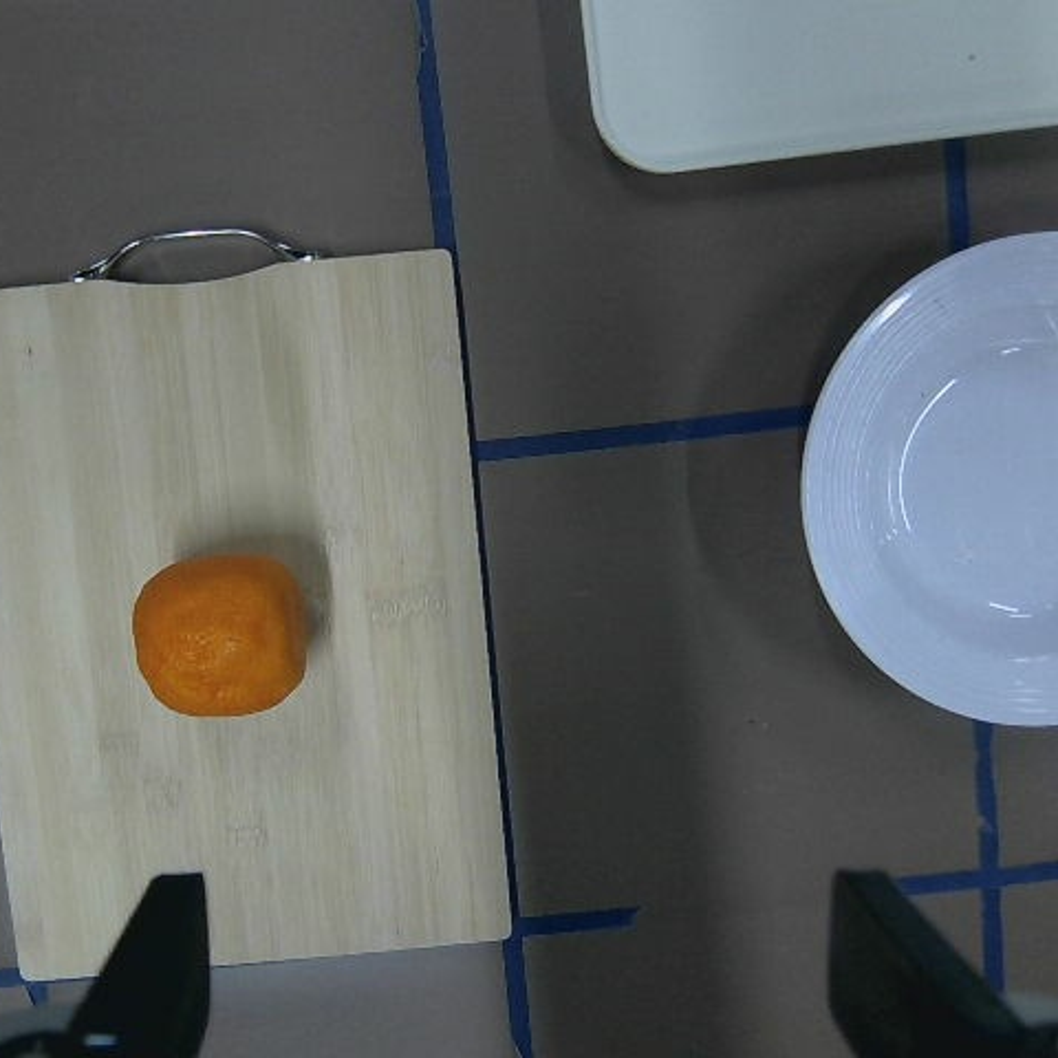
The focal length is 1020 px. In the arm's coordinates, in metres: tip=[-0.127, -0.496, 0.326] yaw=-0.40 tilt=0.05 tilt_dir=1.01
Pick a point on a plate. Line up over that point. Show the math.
Plate: at (966, 457)
Going straight down, the gripper lands at: (457, 612)
Gap right in the picture: about 0.240 m
Gap up in the picture: about 0.068 m
Picture right, in the arm's axes = (cos(yaw), sin(yaw)) = (cos(-0.40), sin(-0.40)) = (0.921, -0.389)
Picture up, in the arm's axes = (-sin(yaw), cos(yaw)) = (0.389, 0.921)
Move = gap right * picture right + gap up * picture up = 0.240 * (0.921, -0.389) + 0.068 * (0.389, 0.921) = (0.247, -0.031) m
New position = tip + move = (-0.127, -0.496) + (0.247, -0.031) = (0.120, -0.527) m
Distance to move = sqrt(0.247^2 + (-0.031)^2) = 0.249 m
Lined up before moving (within 0.02 m)? 0.249 >= 0.02, so no
